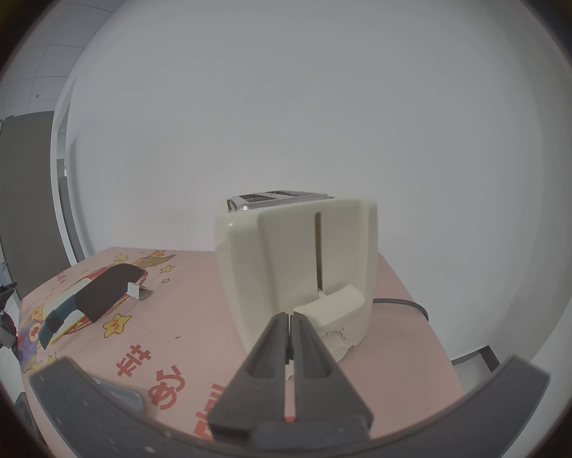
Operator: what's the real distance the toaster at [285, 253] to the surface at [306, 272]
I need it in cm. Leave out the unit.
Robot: 2.2
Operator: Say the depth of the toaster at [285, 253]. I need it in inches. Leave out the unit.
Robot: 3.7
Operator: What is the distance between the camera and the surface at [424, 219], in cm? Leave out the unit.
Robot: 31.2
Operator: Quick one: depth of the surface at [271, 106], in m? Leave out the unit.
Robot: 0.310
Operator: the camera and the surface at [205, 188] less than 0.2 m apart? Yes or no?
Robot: no
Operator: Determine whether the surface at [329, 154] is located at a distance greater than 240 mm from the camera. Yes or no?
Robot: yes
